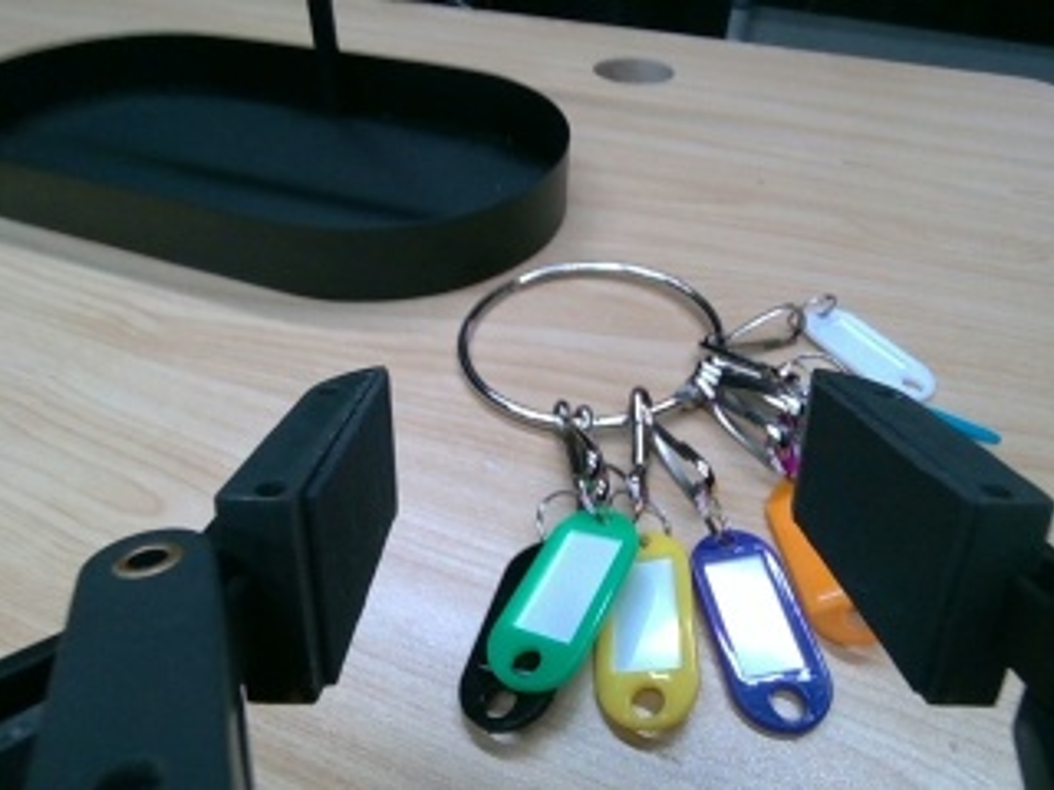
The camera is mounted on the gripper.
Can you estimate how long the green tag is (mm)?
~45 mm

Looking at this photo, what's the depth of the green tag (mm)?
~149 mm

